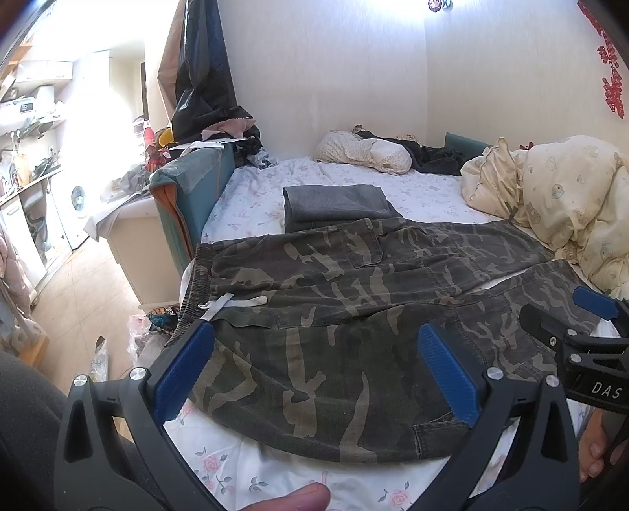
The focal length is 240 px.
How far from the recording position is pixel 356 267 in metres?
0.495

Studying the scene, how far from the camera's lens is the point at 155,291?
799 mm

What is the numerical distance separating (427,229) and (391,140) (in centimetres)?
97.2

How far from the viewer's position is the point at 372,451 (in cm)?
18.0

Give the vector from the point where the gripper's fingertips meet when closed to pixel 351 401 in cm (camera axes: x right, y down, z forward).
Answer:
(4.3, 14.2, 11.5)

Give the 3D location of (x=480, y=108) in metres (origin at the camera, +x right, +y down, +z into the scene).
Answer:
(1.035, -0.903, 1.054)

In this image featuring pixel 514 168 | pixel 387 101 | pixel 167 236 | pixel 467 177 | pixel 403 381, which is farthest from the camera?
pixel 387 101

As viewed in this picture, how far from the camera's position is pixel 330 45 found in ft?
4.000

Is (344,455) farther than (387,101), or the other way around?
(387,101)

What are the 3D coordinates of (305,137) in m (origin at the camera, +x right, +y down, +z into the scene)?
(-0.070, -0.802, 1.563)

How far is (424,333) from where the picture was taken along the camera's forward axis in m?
0.100

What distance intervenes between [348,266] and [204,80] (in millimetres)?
1127

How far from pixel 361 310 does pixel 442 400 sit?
182 mm

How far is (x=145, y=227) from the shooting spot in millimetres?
643

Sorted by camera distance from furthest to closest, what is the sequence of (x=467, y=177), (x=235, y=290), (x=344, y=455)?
(x=467, y=177), (x=235, y=290), (x=344, y=455)

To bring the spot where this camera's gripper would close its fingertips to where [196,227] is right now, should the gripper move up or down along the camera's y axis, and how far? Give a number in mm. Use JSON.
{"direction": "up", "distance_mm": 92}

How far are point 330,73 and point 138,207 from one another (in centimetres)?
147.7

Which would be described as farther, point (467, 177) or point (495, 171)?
point (467, 177)

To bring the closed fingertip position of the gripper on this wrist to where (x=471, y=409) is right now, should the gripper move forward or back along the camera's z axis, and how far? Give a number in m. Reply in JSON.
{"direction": "back", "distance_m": 0.077}

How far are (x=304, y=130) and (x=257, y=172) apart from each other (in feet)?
1.932

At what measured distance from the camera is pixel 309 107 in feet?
4.779

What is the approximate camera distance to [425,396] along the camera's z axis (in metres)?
0.241

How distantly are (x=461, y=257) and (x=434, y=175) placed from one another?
0.839 metres

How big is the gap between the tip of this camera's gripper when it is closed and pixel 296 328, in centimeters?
22.2

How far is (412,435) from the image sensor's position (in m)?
0.194

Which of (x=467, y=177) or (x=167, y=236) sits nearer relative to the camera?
(x=167, y=236)

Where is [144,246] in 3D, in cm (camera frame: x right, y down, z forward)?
(-58.9, -2.0, 68.1)
